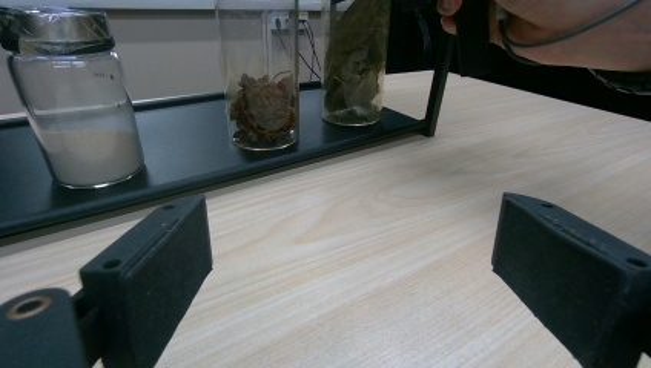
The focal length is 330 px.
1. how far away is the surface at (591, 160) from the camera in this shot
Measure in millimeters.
324 millimeters
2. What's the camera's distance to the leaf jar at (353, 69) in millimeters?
318 millimeters
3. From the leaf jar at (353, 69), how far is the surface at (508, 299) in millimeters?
235 millimeters
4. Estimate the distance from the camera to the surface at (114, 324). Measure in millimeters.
62 millimeters
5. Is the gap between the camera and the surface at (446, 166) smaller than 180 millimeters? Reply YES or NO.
NO
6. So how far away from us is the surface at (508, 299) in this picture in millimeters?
169 millimeters
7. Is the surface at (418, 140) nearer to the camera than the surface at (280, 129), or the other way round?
The surface at (280, 129)
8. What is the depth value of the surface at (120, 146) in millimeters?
227 millimeters
